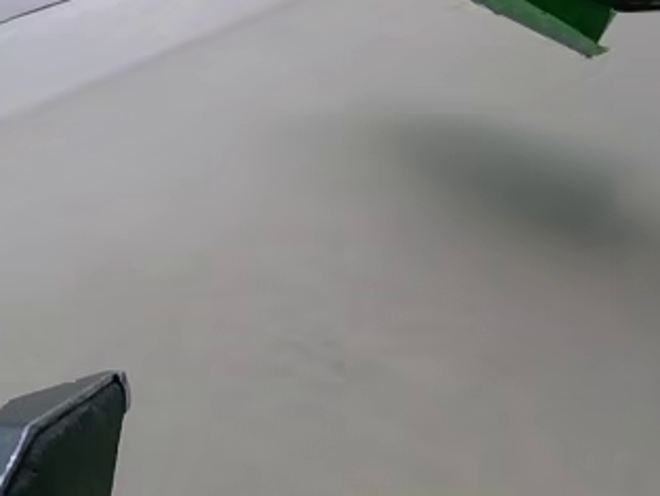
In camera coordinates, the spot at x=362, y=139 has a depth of 31.7 centimeters.
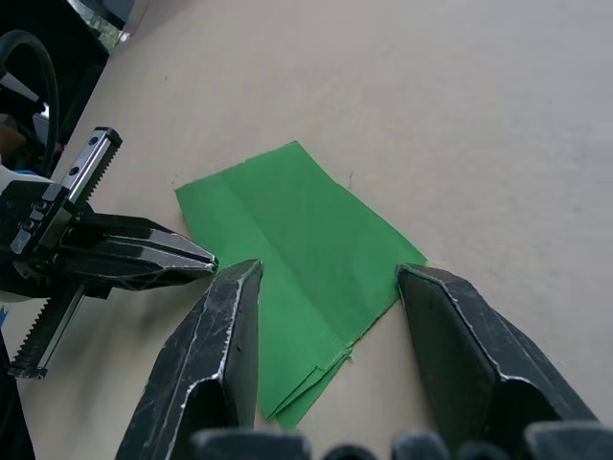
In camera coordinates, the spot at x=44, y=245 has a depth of 14.9 centimeters.
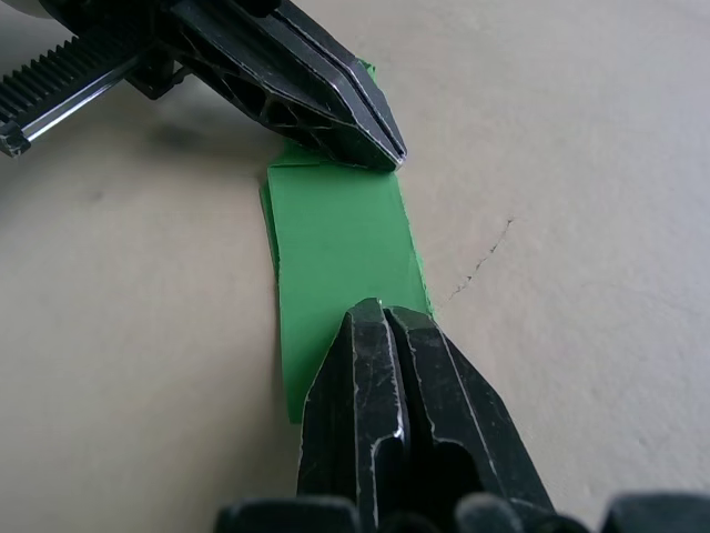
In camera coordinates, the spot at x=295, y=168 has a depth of 12.7 centimeters.
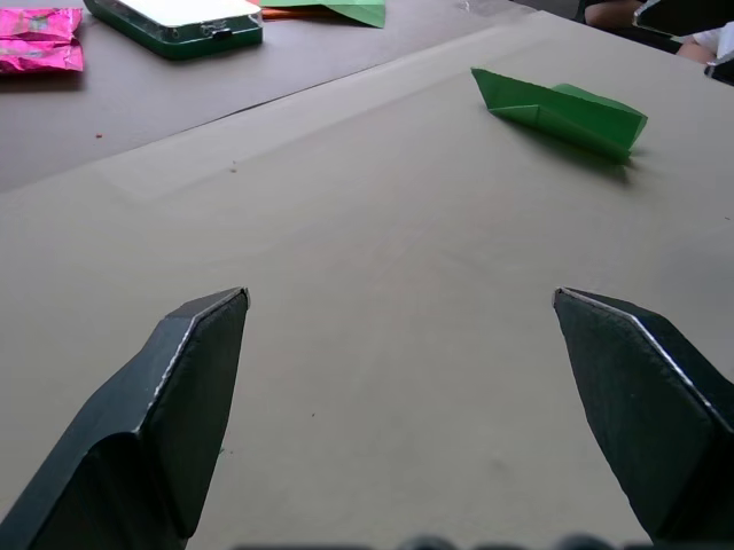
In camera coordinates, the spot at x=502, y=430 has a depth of 17.0 centimeters.
